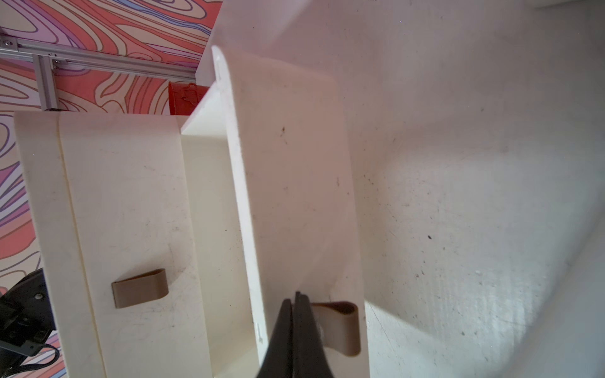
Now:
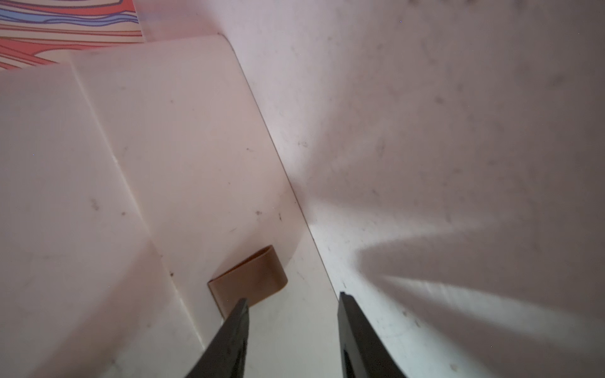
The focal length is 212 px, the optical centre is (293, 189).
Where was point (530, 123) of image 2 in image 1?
[374, 209]
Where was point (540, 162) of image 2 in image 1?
[374, 217]
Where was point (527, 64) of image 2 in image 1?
[375, 199]
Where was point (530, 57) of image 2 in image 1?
[375, 198]
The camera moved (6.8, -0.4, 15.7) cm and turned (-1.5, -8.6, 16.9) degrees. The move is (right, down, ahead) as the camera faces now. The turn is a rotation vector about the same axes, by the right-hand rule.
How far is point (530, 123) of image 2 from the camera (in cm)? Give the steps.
Same point in image 1: (374, 209)
Lens distortion: small
Without the rotation = (374, 209) rotated by (1.5, 8.6, -16.9) degrees = (414, 174)
Parallax in x = 414 - 530 = -116 px
Pixels from centre = 414 - 293 = 121 px
Depth = (focal length * move right - pixels from centre * move ahead) / parallax = (212 * 6.8 - 121 * 15.7) / (-116) = (1441.6 - 1899.7) / (-116) = -458.1 / (-116) = 3.9 cm
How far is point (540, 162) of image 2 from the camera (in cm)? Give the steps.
Same point in image 1: (374, 217)
Lens distortion: small
Without the rotation = (374, 217) rotated by (1.5, 8.6, -16.9) degrees = (417, 182)
Parallax in x = 417 - 540 = -123 px
Pixels from centre = 417 - 293 = 124 px
Depth = (focal length * move right - pixels from centre * move ahead) / parallax = (212 * 6.8 - 124 * 15.7) / (-123) = (1441.6 - 1946.8) / (-123) = -505.2 / (-123) = 4.1 cm
